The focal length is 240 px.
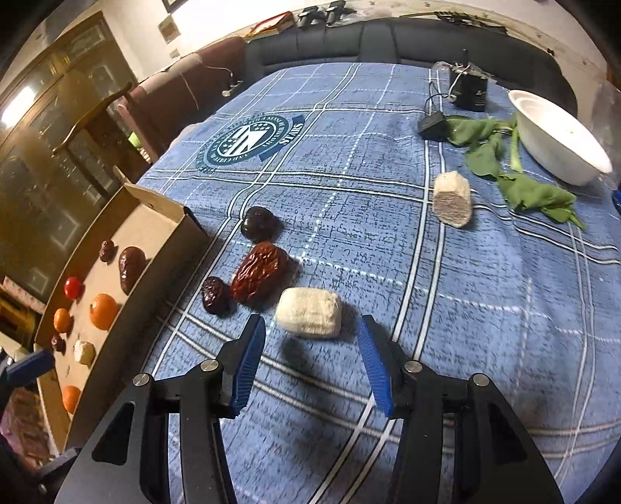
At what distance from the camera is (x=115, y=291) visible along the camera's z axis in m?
0.189

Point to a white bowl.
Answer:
(559, 136)

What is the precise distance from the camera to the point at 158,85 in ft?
2.860

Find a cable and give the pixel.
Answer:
(433, 94)

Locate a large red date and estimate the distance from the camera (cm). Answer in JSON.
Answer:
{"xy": [259, 276], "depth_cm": 13.9}

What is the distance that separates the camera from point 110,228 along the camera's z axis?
0.248 meters

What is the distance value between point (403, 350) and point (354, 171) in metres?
0.147

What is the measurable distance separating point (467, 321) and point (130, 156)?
3.820 feet

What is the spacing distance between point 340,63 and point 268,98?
0.196m

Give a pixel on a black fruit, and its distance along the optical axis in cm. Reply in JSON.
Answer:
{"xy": [257, 227], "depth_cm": 16.6}

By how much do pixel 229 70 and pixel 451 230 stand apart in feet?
5.478

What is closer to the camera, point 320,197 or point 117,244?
point 320,197

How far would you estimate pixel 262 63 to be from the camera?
1.048 meters

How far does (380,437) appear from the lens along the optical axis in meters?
0.091

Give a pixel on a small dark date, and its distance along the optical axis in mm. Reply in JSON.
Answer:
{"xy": [214, 295], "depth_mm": 144}

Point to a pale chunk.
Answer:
(84, 351)

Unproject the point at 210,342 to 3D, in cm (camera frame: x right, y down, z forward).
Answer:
(-6.5, 5.5, 14.2)

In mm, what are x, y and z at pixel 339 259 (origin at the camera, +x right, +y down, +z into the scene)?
(19, 1, 150)

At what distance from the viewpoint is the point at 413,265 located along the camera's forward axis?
0.135 m

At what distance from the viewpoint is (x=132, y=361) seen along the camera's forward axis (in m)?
0.146

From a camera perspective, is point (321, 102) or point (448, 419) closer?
point (448, 419)

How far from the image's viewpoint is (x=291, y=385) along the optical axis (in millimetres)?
117

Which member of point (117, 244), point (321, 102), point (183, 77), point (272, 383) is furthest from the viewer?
point (183, 77)
